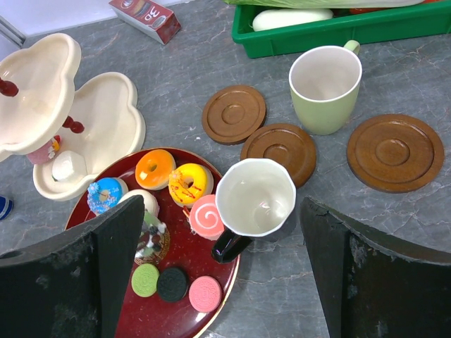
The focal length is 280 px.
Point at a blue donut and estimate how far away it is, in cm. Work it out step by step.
Pixel: (101, 201)
Endpoints: (87, 203), (120, 184)
Span in the image = √((120 − 87)² + (203 − 184)²) = 38 px
Physical span ≈ 6.1 cm
Distance = focal length × physical span / span in the image = 280 × 6.1 / 38 = 44.9 cm
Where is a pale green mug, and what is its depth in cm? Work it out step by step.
Pixel: (325, 77)
Endpoints: (321, 46), (334, 131)
Span in the image = √((334 − 321)² + (131 − 46)²) = 86 px
Physical span ≈ 11.0 cm
Distance = focal length × physical span / span in the image = 280 × 11.0 / 86 = 35.8 cm
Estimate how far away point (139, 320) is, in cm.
38.0
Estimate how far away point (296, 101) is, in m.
0.35
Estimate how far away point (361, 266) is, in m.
0.09
